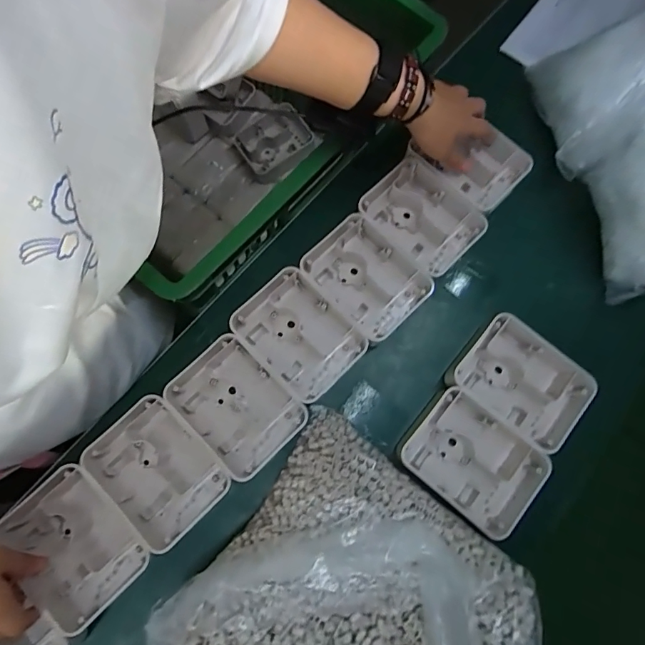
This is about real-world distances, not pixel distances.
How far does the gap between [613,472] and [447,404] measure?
1.014 feet

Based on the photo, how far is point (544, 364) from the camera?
1.569 ft

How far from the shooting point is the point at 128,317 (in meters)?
0.42

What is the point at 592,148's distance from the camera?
1.554 feet

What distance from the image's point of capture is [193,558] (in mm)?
435

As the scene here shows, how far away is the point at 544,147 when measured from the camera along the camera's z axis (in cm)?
53.4

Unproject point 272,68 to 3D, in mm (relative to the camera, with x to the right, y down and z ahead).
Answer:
(-41, -208, 348)

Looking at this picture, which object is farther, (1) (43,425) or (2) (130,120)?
(1) (43,425)

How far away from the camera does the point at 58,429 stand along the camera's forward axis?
0.39 metres

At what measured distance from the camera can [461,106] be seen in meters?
0.45

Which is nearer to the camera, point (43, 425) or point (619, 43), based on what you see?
point (43, 425)

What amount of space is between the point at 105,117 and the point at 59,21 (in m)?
0.05

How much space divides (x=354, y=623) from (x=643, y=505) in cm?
42.6

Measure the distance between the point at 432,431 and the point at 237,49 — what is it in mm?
396

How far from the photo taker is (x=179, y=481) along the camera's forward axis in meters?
0.44

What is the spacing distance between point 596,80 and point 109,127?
52.2cm

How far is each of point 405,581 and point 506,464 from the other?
184mm

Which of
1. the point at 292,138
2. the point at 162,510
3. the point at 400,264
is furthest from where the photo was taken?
the point at 292,138

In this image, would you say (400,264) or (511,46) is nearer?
(400,264)

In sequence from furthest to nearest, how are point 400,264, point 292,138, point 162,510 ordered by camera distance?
point 292,138, point 400,264, point 162,510

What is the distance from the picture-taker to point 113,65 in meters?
0.22

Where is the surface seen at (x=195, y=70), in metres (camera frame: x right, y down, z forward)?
(-0.090, -0.177, 0.298)

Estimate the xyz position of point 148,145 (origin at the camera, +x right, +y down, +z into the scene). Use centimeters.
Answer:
(-11.0, -11.3, 26.9)
